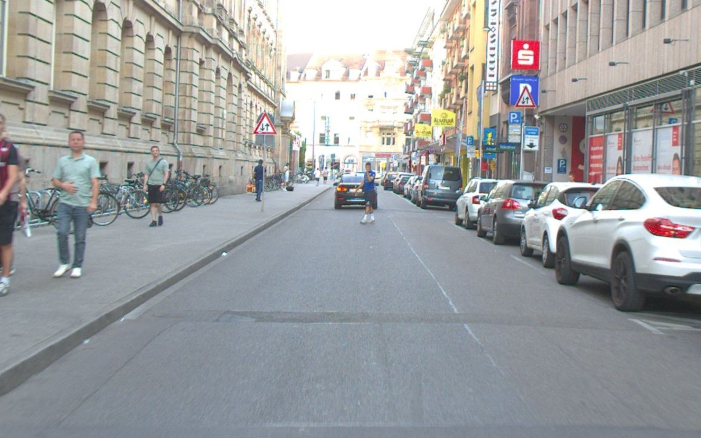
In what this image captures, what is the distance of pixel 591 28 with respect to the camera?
3318 cm

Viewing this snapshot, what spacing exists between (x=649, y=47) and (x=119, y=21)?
1568 centimetres

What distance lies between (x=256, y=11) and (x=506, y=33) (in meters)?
24.8

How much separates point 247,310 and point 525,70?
108ft

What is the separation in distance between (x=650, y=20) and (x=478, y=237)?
7603 mm

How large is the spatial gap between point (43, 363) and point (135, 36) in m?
25.6

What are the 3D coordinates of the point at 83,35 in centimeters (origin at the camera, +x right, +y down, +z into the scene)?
(-707, -464, 2584)

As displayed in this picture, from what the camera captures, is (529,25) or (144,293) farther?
(529,25)

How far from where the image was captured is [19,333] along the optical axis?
867 centimetres

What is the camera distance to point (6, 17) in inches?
849

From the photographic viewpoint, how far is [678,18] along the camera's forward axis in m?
24.0

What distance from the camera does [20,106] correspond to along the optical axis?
21512 millimetres

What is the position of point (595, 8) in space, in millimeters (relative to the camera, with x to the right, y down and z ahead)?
(8486, -6934, 33176)

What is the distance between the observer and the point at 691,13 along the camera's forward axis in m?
22.9

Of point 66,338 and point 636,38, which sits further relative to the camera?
point 636,38

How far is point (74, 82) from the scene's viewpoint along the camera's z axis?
998 inches

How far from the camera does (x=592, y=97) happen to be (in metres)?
32.9

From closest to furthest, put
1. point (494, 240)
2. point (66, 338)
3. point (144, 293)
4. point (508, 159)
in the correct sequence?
point (66, 338)
point (144, 293)
point (494, 240)
point (508, 159)

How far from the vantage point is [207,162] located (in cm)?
4255

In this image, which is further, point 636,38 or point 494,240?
point 636,38

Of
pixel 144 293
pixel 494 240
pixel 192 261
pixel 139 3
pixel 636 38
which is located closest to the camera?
pixel 144 293

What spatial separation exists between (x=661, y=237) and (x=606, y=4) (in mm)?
22207

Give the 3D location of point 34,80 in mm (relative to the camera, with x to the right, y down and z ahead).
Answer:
(-7143, -2992, 22151)
